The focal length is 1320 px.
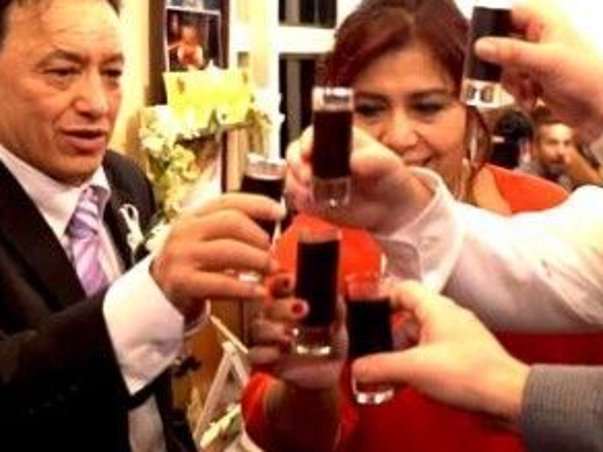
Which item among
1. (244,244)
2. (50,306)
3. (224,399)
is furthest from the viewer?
(224,399)

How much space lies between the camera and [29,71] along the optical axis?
2.22 m

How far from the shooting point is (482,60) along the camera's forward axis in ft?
5.63

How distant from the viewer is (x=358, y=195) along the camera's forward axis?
5.80 ft

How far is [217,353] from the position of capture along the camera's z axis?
4.04 metres

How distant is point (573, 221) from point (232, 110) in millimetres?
2451

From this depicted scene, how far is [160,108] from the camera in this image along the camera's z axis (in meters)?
3.69

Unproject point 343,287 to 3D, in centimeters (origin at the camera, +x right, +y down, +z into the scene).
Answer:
(6, 8, 178)

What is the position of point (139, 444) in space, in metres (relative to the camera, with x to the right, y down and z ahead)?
(-0.26, 0.36, 2.18)

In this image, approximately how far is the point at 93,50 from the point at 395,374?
99cm

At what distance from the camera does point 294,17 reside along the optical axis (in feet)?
18.9

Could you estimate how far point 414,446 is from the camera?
184 centimetres

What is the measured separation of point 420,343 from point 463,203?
1.72 ft

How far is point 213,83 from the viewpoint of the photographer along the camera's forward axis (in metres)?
4.08

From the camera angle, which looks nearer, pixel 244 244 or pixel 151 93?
pixel 244 244

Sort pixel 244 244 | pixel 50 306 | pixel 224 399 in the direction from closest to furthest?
1. pixel 244 244
2. pixel 50 306
3. pixel 224 399

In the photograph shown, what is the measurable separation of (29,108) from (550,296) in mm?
920

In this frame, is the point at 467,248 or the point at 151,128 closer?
the point at 467,248

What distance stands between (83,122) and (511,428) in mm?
1032

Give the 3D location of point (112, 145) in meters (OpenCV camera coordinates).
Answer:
(-0.49, -0.21, 3.49)

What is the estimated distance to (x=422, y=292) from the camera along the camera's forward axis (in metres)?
1.66

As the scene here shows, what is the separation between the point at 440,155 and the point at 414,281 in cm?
40
